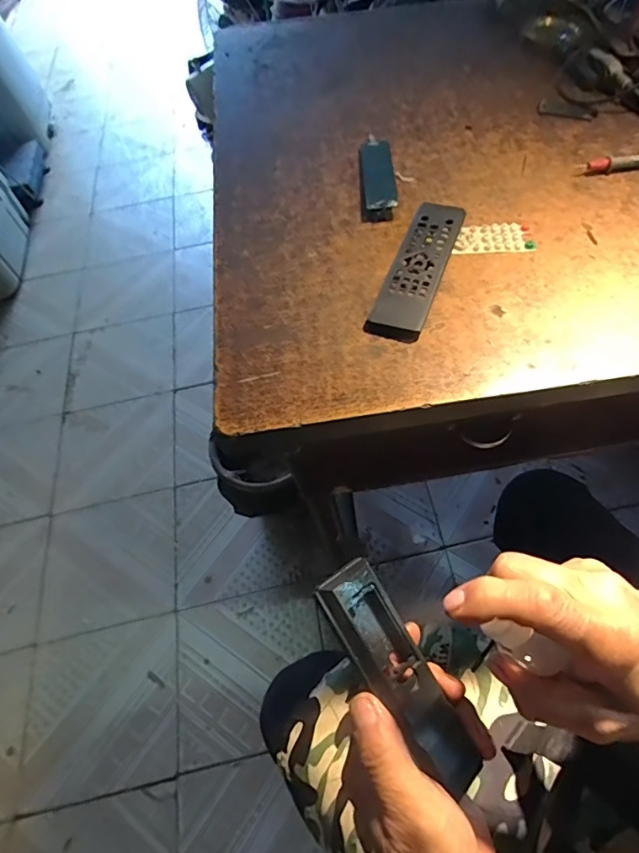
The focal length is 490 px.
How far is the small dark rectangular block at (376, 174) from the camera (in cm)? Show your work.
Endpoints: (373, 136), (378, 222)
Actual size ≈ 7.8 cm
Size in the image = √((378 - 373)² + (222 - 136)²) = 86 px
Distance from the camera = focal length × actual size / size in the image = 490 × 7.8 / 86 = 44.4 cm
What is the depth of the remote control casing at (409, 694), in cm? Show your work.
Endpoints: (337, 573), (466, 792)
Actual size ≈ 14.7 cm
Size in the image = √((466 - 337)² + (792 - 573)²) = 254 px
Distance from the camera = focal length × actual size / size in the image = 490 × 14.7 / 254 = 28.4 cm
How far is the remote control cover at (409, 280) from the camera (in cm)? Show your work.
Endpoints: (440, 205), (389, 338)
Actual size ≈ 11.2 cm
Size in the image = √((440 - 389)² + (338 - 205)²) = 142 px
Distance from the camera = focal length × actual size / size in the image = 490 × 11.2 / 142 = 38.6 cm
